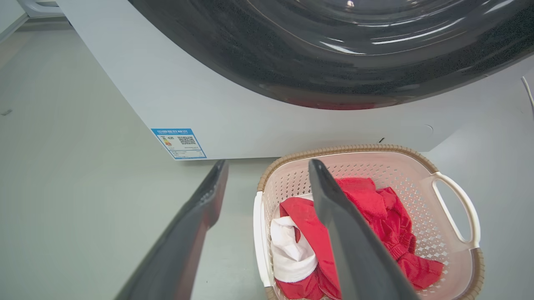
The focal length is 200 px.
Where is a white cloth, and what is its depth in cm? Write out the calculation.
Location: (293, 254)
Endpoints: (290, 216), (297, 281)
Size in pixels = sqrt((297 - 290)^2 + (281 - 216)^2) = 65 px
Physical size: about 10.1 cm
Depth = focal length * physical size / size in pixels = 200 * 10.1 / 65 = 31.1 cm
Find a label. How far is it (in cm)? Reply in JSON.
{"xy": [177, 138], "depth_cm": 37.1}
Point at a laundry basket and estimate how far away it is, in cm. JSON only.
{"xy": [390, 163], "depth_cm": 36.0}
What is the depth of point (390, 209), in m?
0.37
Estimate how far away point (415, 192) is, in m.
0.35
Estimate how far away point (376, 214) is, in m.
0.33
